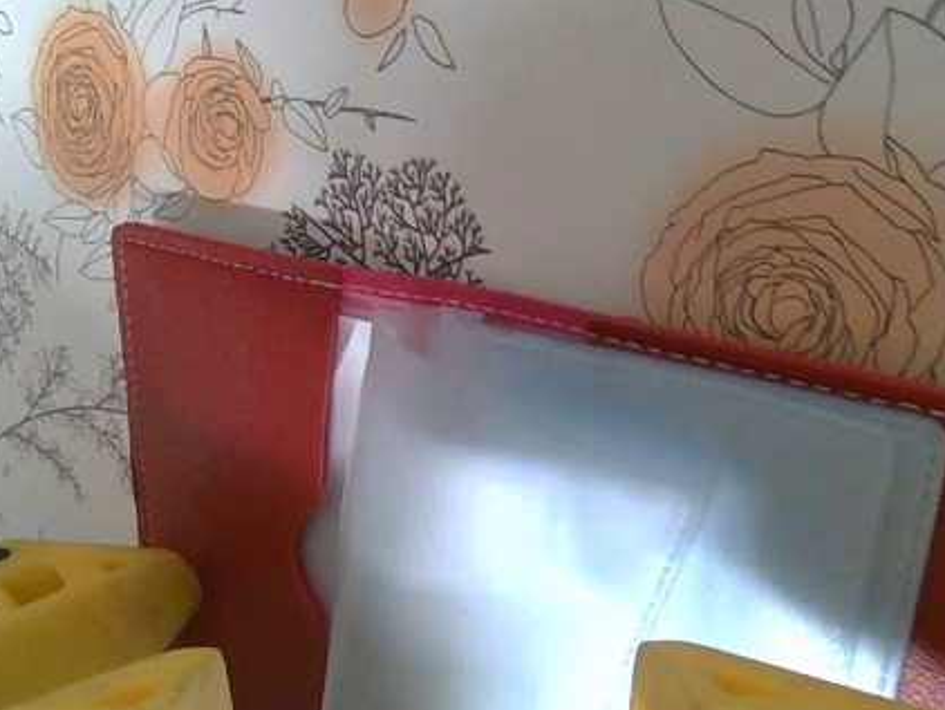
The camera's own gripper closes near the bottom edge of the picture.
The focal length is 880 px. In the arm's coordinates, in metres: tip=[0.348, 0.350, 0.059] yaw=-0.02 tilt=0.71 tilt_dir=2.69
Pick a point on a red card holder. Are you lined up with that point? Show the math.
Red card holder: at (227, 328)
Where the gripper would land if lowered straight down: (585, 574)
Offset right in the picture ≈ -0.070 m
Offset up in the picture ≈ 0.030 m
Picture right, in the arm's axes = (cos(yaw), sin(yaw)) = (cos(-0.02), sin(-0.02)) = (1.000, -0.020)
Picture up, in the arm's axes = (-sin(yaw), cos(yaw)) = (0.020, 1.000)
Move = offset right · picture right + offset up · picture up = -0.070 · (1.000, -0.020) + 0.030 · (0.020, 1.000) = (-0.069, 0.031) m
Goal = tip + move = (0.348, 0.350) + (-0.069, 0.031) = (0.279, 0.381) m
Distance to move = √((-0.069)² + 0.031²) = 0.076 m
Lined up (within 0.02 m)? 0.076 ≥ 0.02, so no
